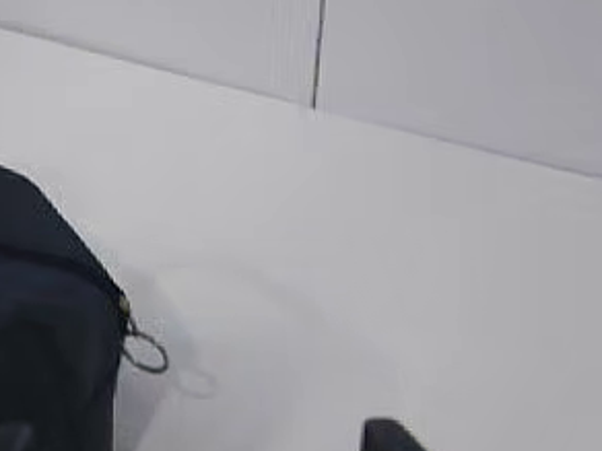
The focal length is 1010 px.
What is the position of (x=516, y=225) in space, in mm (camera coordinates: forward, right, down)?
(727, 149, 1)

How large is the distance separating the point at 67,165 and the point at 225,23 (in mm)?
182

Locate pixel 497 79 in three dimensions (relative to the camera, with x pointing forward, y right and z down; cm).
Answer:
(78.0, 14.5, -10.8)

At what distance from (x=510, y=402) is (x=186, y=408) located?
18.3cm

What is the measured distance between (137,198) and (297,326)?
0.183m

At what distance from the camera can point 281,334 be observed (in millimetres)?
626

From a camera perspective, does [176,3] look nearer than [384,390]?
No

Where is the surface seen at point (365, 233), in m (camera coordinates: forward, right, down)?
(0.714, 0.045, 0.006)

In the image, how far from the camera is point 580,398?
0.588 metres

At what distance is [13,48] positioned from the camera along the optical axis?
936 mm

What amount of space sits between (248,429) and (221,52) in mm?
403

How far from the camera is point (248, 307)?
64.5 cm

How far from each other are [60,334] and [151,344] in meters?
0.183

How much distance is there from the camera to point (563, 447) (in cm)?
55.8

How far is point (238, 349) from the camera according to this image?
0.614m

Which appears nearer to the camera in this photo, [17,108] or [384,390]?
[384,390]

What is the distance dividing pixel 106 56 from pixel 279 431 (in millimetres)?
483

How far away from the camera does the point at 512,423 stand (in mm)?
571

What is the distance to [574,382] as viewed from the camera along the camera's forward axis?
599mm

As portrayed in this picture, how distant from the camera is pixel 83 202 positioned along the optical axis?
738 millimetres
